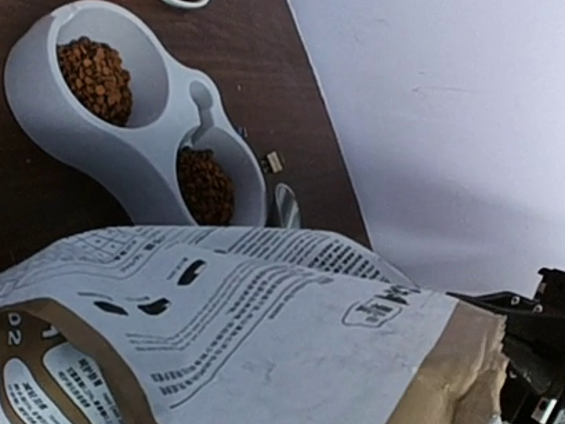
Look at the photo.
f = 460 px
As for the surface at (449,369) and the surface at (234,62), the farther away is the surface at (234,62).
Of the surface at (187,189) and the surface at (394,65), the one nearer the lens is the surface at (187,189).
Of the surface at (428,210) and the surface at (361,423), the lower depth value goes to the surface at (361,423).
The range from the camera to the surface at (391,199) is 845 millimeters.
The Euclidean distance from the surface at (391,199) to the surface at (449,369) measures 736 millimeters.
